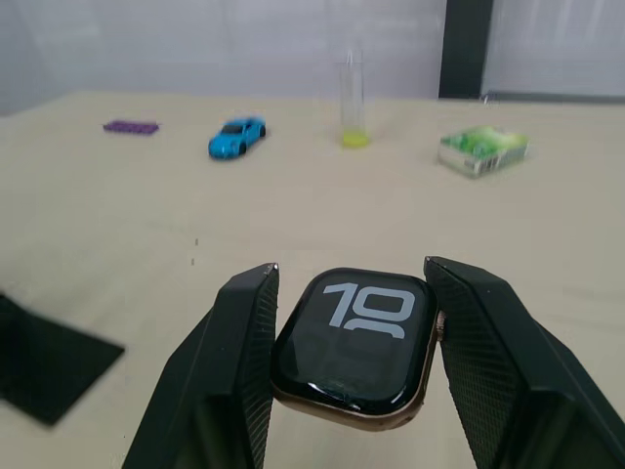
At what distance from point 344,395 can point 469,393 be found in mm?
25

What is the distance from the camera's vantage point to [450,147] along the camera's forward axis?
0.396m

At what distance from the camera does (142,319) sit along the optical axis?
25.7 cm

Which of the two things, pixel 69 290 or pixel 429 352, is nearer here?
pixel 429 352

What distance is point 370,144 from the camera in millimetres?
467

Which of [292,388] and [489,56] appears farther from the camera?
[489,56]

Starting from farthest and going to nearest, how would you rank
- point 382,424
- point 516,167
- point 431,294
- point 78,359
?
1. point 516,167
2. point 78,359
3. point 431,294
4. point 382,424

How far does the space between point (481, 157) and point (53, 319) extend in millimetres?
385

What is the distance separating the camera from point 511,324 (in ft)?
0.215

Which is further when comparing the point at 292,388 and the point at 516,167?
the point at 516,167

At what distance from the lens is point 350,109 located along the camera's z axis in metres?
0.454

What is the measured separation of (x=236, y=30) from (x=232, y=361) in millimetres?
942

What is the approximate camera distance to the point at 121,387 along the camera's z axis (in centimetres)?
21.6

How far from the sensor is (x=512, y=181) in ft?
1.206

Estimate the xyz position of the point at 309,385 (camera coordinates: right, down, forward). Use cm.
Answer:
(-0.1, 3.1, 7.8)

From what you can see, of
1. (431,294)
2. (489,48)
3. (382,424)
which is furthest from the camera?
(489,48)

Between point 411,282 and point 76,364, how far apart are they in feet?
0.735

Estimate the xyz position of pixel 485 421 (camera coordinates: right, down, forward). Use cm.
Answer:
(3.1, 3.4, 6.9)

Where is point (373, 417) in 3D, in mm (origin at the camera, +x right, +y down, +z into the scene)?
(11, 35, 73)

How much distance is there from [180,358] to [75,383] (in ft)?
0.655

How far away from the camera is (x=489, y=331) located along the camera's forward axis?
6.6 centimetres

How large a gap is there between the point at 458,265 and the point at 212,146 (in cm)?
41.5

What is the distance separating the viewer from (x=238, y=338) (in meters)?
0.067
